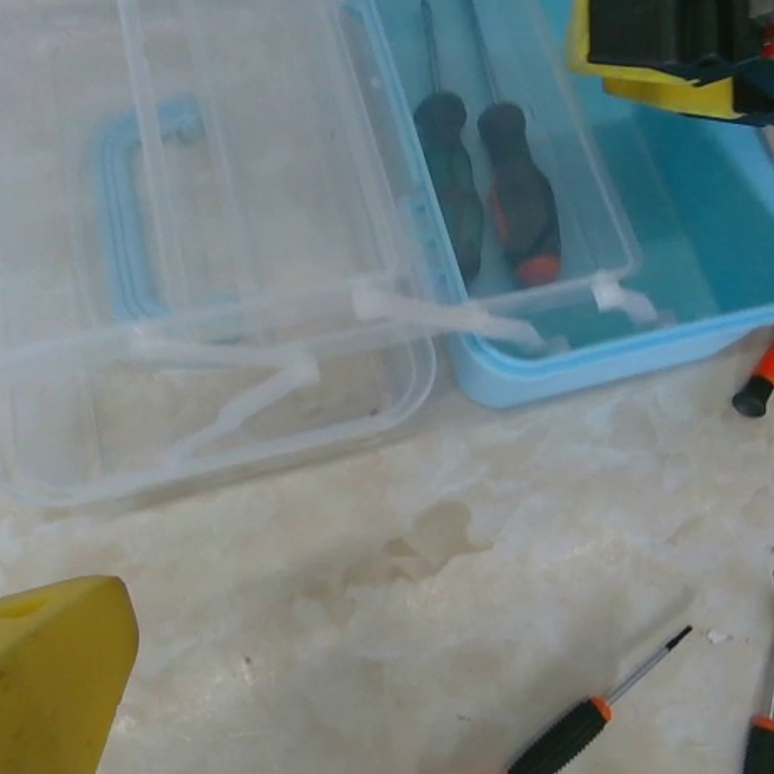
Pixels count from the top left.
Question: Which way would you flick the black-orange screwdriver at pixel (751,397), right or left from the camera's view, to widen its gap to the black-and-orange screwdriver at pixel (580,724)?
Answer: right

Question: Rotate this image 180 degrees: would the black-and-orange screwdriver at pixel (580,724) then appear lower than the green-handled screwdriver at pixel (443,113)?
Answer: no

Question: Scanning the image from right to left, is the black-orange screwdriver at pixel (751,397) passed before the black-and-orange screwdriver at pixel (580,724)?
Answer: yes

